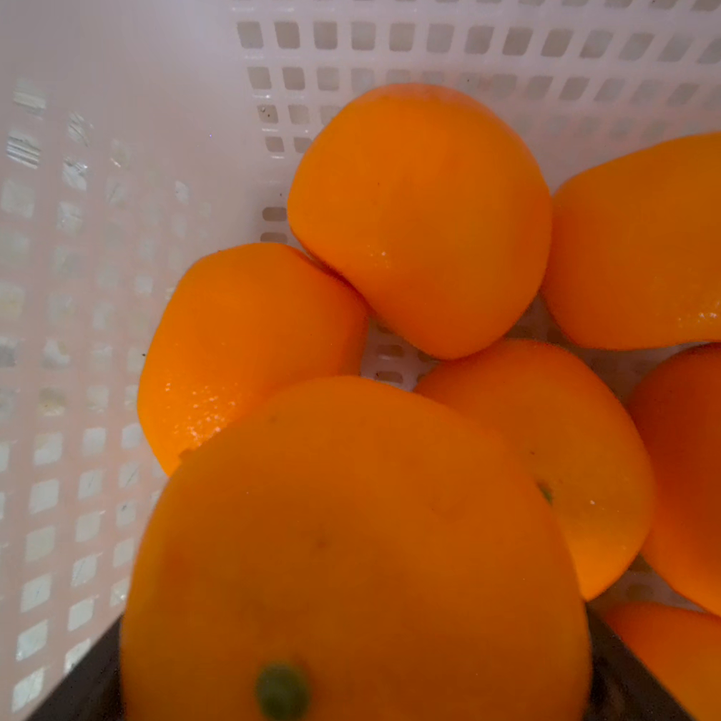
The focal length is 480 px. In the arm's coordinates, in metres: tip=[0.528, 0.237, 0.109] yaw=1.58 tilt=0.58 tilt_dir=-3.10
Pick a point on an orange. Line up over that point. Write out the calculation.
Orange: pixel (357, 634)
Spot straight below the gripper: (338, 621)
Error right in the image ~ 0.002 m
Error up in the image ~ 0.012 m (measured parallel to the ground, though from here the point appears below the landing spot)
Image right, in the arm's axes = (cos(yaw), sin(yaw)) = (cos(1.58), sin(1.58)) = (-0.009, 1.000)
Image up, in the arm's axes = (-sin(yaw), cos(yaw)) = (-1.000, -0.009)
Move = error right * image right + error up * image up = 0.002 * (-0.009, 1.000) + 0.012 * (-1.000, -0.009) = (-0.012, 0.002) m
Target = tip + move = (0.528, 0.237) + (-0.012, 0.002) = (0.516, 0.239) m
Distance to move = sqrt((-0.012)**2 + 0.002**2) = 0.012 m
Lined up to begin with (within 0.02 m)? 0.012 < 0.02, so yes
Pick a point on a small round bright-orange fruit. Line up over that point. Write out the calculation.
Small round bright-orange fruit: pixel (525, 387)
Spot straight below the gripper: (338, 621)
Error right in the image ~ 0.047 m
Error up in the image ~ 0.045 m
Image right, in the arm's axes = (cos(yaw), sin(yaw)) = (cos(1.58), sin(1.58)) = (-0.009, 1.000)
Image up, in the arm's axes = (-sin(yaw), cos(yaw)) = (-1.000, -0.009)
Move = error right * image right + error up * image up = 0.047 * (-0.009, 1.000) + 0.045 * (-1.000, -0.009) = (-0.045, 0.047) m
Target = tip + move = (0.528, 0.237) + (-0.045, 0.047) = (0.483, 0.284) m
Distance to move = sqrt((-0.045)**2 + 0.047**2) = 0.065 m
Lined up to begin with (within 0.02 m)? 0.065 >= 0.02, so no
